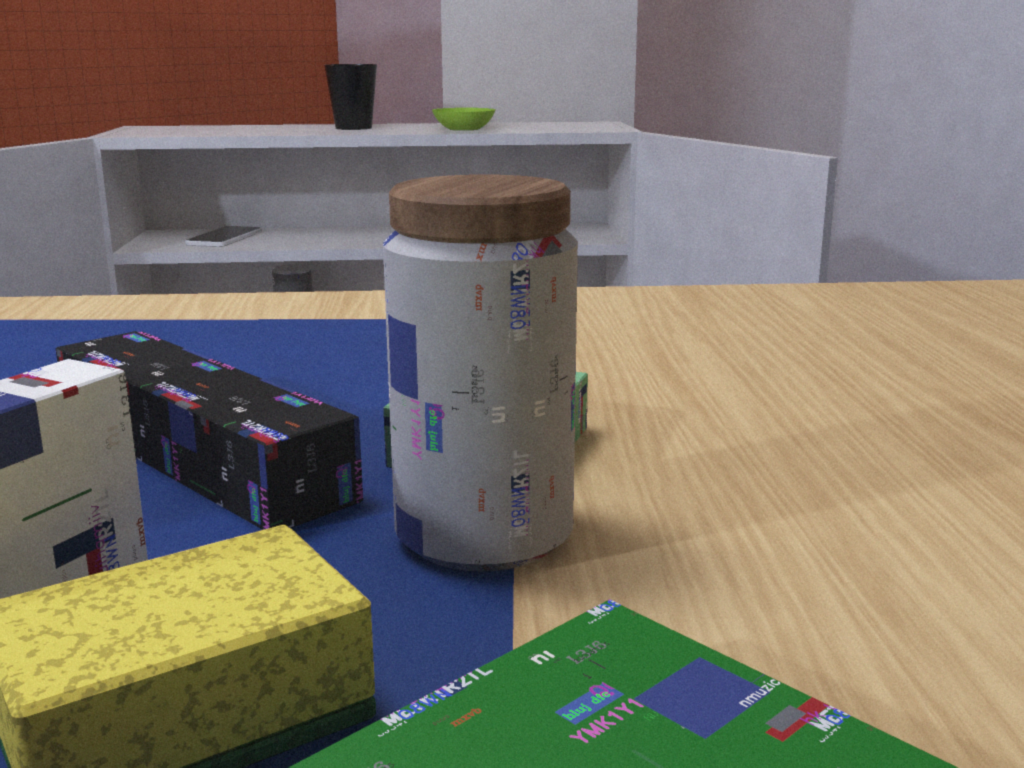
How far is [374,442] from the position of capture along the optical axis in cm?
51.5

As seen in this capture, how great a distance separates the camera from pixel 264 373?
0.62m

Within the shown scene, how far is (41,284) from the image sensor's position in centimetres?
155.6

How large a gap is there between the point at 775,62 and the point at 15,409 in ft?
9.50

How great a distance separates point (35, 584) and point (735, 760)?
219 mm

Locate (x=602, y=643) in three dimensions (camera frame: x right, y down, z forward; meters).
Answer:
(0.025, 0.072, 0.299)

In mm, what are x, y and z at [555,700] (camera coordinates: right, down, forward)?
(11, 81, 273)

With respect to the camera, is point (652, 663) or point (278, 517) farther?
point (278, 517)

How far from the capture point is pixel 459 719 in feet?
0.87

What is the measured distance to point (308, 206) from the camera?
1.88m

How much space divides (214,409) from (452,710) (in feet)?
0.72

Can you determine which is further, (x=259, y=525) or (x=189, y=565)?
(x=259, y=525)

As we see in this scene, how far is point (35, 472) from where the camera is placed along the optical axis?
0.33 meters

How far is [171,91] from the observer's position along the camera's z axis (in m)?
3.56

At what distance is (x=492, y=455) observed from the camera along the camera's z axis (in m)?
0.37

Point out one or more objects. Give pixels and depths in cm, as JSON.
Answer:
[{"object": "jar", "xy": [481, 367], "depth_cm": 36.1}]

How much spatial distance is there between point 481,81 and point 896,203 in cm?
134.5

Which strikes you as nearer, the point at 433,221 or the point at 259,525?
the point at 433,221
